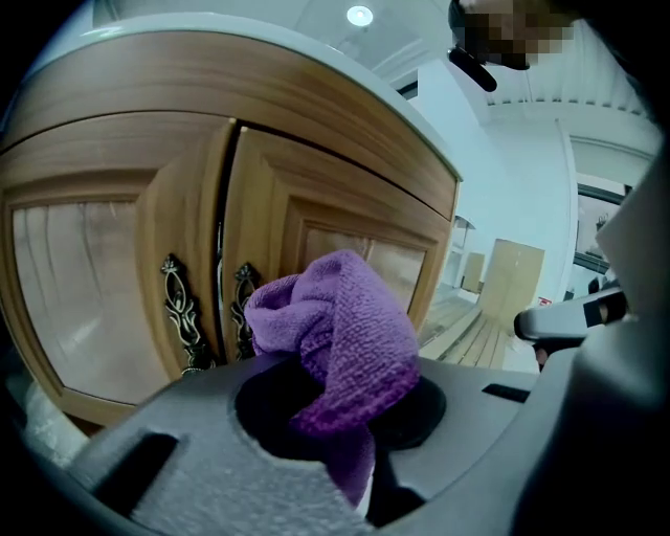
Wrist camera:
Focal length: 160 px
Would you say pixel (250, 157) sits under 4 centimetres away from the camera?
No
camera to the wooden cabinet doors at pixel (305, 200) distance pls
Roughly 9.5 centimetres.
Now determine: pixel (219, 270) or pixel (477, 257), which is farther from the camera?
Pixel (477, 257), it's more distant.
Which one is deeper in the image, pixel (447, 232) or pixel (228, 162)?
Pixel (447, 232) is the more distant one.
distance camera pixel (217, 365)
The camera is 8.7 centimetres from pixel (217, 365).
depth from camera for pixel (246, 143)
6.8 centimetres.
